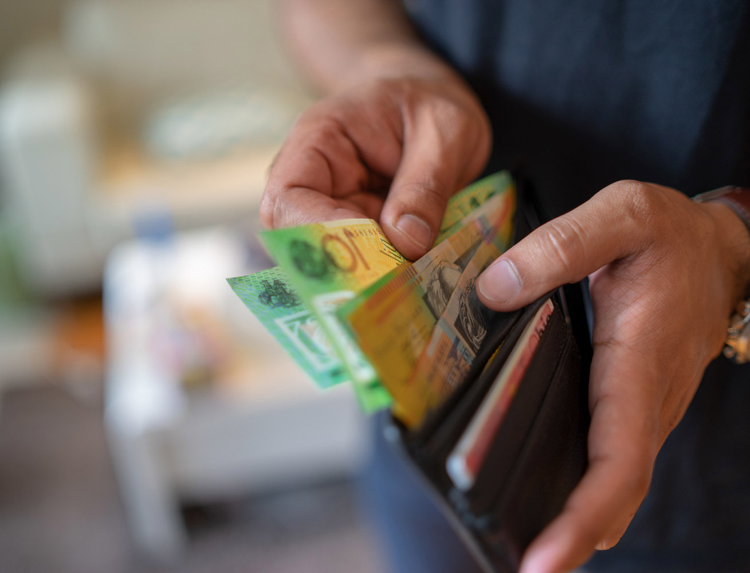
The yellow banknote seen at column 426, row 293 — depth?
33.8 cm

